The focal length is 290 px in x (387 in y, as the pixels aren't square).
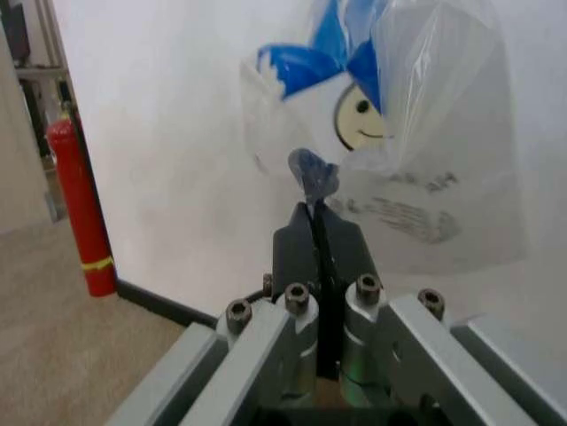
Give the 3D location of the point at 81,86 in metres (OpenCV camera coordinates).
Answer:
(-0.511, -0.249, 0.735)

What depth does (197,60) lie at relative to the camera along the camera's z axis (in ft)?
1.75

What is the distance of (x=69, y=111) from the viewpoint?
0.82 metres

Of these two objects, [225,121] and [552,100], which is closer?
[552,100]

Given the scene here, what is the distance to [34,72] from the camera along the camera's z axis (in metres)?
2.34

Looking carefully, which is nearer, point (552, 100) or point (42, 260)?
point (552, 100)

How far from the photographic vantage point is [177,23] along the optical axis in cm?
53.5

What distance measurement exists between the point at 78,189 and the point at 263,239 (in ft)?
2.10

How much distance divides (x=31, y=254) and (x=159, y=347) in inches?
37.02

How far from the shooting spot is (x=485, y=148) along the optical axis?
35.1cm

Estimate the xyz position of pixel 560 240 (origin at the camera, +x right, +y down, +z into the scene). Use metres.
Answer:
(0.332, 0.022, 0.337)

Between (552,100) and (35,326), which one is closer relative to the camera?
(552,100)

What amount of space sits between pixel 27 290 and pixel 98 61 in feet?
2.40

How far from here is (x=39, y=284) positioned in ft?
3.39

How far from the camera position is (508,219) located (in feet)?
1.17

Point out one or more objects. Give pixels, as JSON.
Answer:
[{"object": "small blue scrap", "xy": [312, 173]}]

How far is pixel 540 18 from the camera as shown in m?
0.30

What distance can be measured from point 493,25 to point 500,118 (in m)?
0.08
